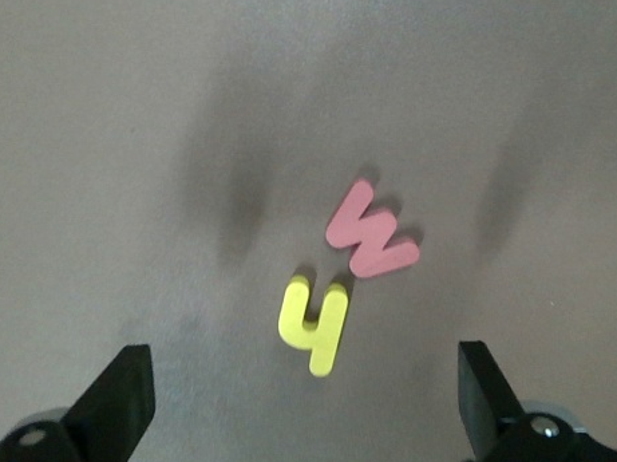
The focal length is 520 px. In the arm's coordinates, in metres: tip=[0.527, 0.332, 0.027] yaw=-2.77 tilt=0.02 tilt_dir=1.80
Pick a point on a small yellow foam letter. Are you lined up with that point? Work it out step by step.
Small yellow foam letter: at (317, 336)
Spot straight below the gripper: (309, 316)
Gap right in the picture ≈ 0.002 m
Gap up in the picture ≈ -0.007 m
Picture right, in the arm's axes = (cos(yaw), sin(yaw)) = (cos(-2.77), sin(-2.77)) = (-0.932, -0.363)
Picture up, in the arm's axes = (-sin(yaw), cos(yaw)) = (0.363, -0.932)
Move = gap right · picture right + gap up · picture up = 0.002 · (-0.932, -0.363) + (-0.007) · (0.363, -0.932) = (-0.004, 0.006) m
Target = tip + move = (0.527, 0.332) + (-0.004, 0.006) = (0.523, 0.338) m
Distance to move = √((-0.004)² + 0.006²) = 0.007 m
Lined up (within 0.02 m)? 0.007 < 0.02, so yes
